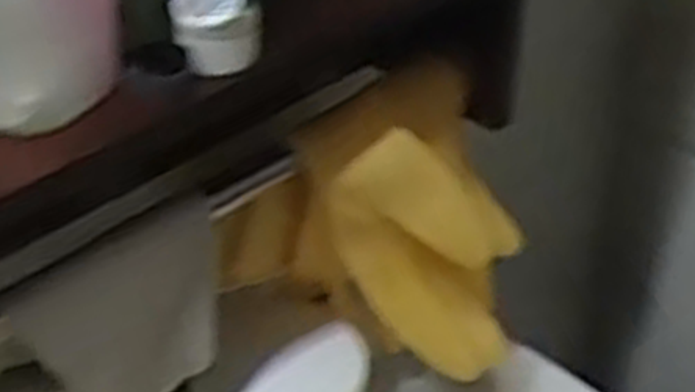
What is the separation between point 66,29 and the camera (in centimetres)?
47.6

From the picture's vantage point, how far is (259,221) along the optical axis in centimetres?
62.9

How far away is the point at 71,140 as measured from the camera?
47.6cm

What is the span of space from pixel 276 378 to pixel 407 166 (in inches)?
5.24

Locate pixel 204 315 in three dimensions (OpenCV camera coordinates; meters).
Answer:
(-0.069, 0.057, 0.589)

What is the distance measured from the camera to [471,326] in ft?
2.189

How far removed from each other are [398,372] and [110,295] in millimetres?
298

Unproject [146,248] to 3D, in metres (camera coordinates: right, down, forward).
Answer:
(-0.090, 0.023, 0.545)

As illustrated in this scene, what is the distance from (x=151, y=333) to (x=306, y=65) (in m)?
0.143

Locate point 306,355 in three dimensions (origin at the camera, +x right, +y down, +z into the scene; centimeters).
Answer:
(-2.2, 8.4, 65.6)

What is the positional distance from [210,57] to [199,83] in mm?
12

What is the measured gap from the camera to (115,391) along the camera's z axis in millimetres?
577

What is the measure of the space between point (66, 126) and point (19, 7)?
0.169 ft

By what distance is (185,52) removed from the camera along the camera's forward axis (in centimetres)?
48.6

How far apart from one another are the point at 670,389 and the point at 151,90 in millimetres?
739

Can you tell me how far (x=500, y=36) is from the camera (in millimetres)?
630

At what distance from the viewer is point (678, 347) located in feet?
3.543

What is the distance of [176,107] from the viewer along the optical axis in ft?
1.630
